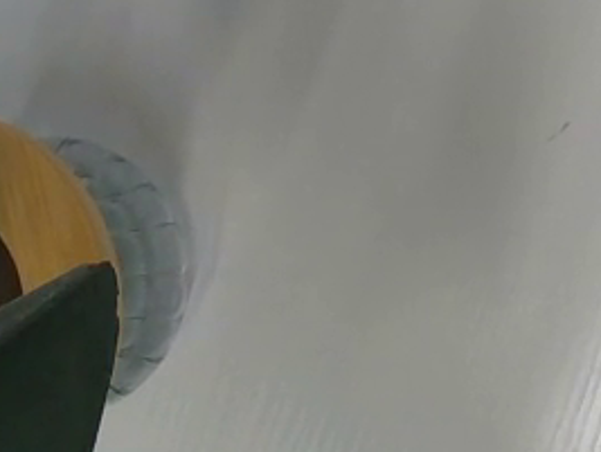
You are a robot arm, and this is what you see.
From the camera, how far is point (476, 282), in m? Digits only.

0.337

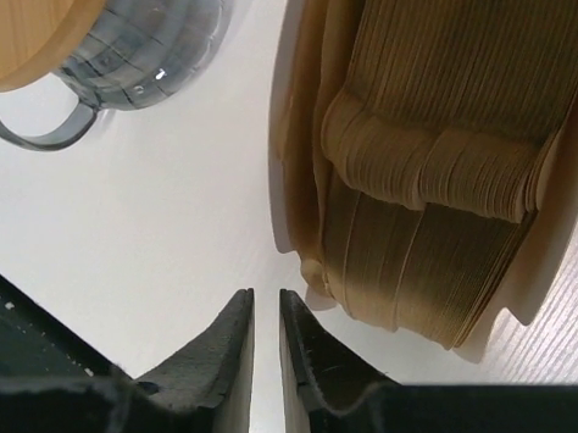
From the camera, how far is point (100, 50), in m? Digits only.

0.204

